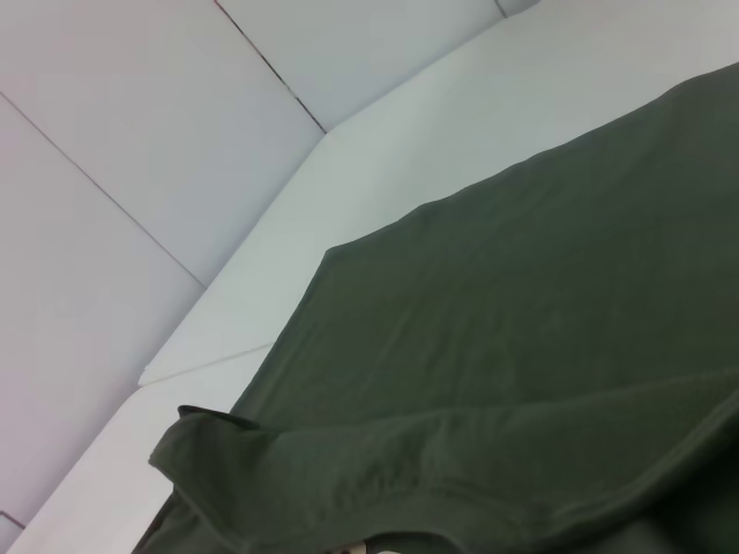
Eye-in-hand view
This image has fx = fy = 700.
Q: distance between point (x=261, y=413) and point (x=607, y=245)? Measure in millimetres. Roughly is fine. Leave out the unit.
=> 308
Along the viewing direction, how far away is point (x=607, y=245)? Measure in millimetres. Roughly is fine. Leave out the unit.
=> 420
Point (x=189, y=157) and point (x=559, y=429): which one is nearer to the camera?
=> point (x=559, y=429)
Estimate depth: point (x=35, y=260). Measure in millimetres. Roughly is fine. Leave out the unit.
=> 874
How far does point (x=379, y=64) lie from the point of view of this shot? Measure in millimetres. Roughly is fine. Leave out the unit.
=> 1138
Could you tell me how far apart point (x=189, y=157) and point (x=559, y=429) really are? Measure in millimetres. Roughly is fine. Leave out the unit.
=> 865
